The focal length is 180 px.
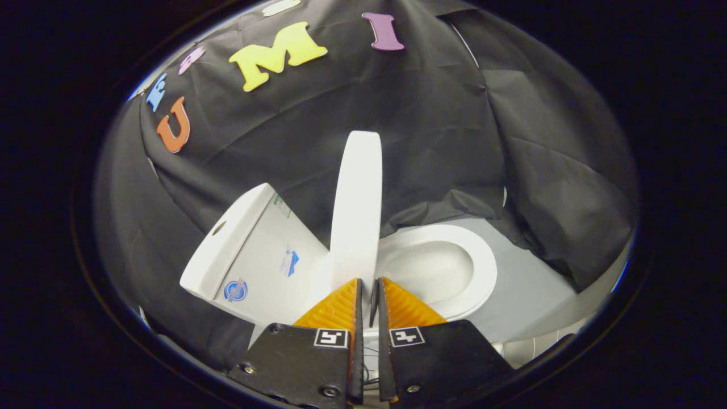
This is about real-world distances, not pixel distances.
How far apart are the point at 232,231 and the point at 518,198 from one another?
110.0 centimetres

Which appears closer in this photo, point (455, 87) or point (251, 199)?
point (251, 199)

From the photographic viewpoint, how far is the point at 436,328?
0.062 m

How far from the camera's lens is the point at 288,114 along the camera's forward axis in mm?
641

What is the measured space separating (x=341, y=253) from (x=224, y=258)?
24.3cm

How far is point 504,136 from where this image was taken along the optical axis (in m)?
0.605

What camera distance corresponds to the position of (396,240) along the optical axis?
55.5 cm

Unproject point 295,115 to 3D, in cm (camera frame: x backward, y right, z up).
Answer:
(-65.3, -32.0, 45.6)

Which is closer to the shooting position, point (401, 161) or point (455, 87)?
point (455, 87)

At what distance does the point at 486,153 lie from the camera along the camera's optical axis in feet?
2.486

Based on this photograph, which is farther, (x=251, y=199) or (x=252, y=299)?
(x=251, y=199)

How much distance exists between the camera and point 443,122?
761mm

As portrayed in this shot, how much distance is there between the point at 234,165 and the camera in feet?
2.319

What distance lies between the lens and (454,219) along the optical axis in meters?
1.037

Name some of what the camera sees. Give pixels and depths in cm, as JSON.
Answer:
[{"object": "open seat", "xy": [440, 267], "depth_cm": 52.6}, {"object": "tank", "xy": [250, 249], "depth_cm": 29.6}]

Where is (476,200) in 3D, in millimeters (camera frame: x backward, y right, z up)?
(-958, 642, 43)

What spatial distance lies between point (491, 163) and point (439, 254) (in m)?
0.656

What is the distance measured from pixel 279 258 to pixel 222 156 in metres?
0.731
